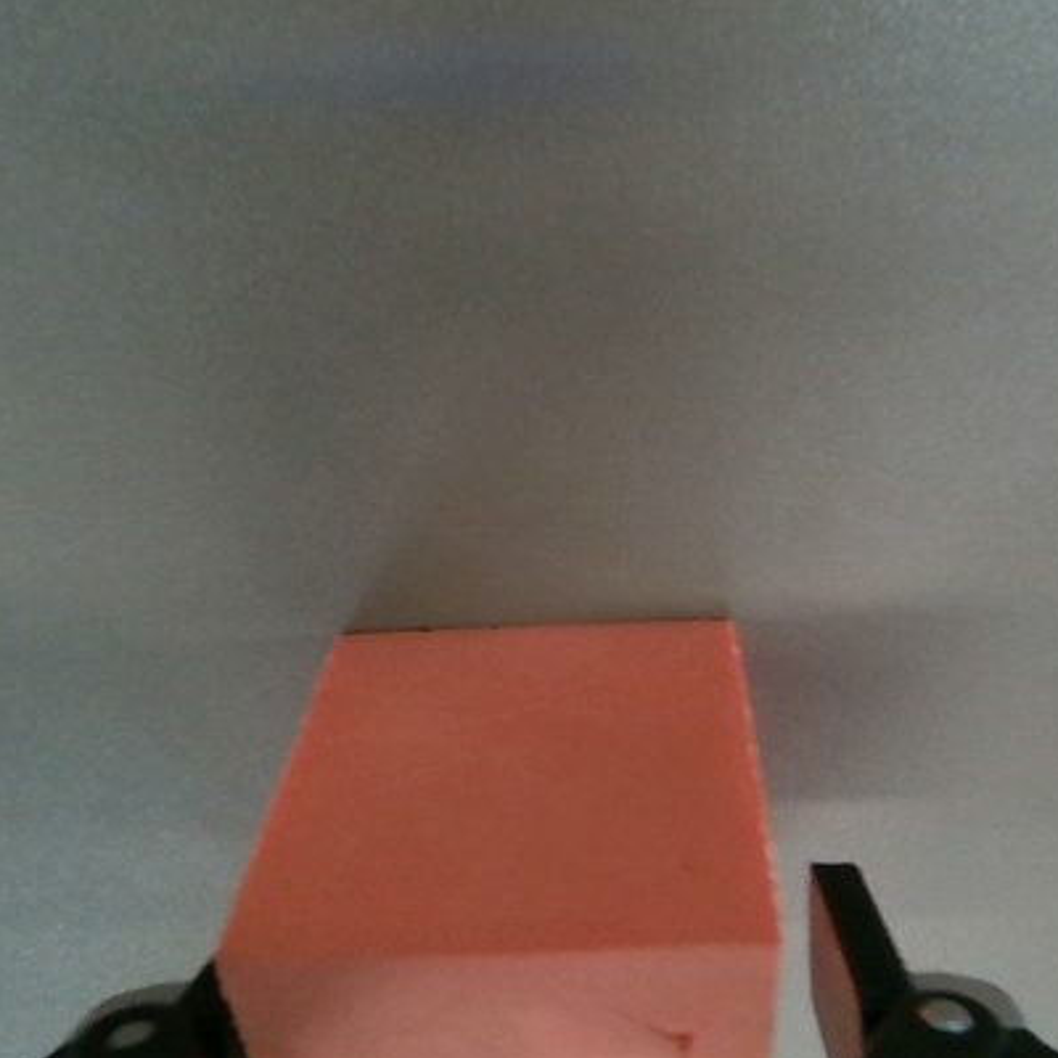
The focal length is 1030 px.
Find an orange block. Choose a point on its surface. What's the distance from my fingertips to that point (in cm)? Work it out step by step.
Where the fingertips would meet: pixel (568, 900), depth ~ 16.4 cm
Orange block: pixel (498, 948), depth ~ 11.2 cm
Ahead = object depth - fingertip depth = 11.2 - 16.4 = -5.2 cm
Right of the fingertips ~ -0.4 cm
Down from the fingertips ~ -1.4 cm
Distance = sqrt(ahead**2 + right**2 + down**2) = sqrt((-5.2)**2 + (-0.4)**2 + (-1.4)**2) = 5.4 cm
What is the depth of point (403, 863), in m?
0.123
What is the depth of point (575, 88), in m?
0.124
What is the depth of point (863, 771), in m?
0.178
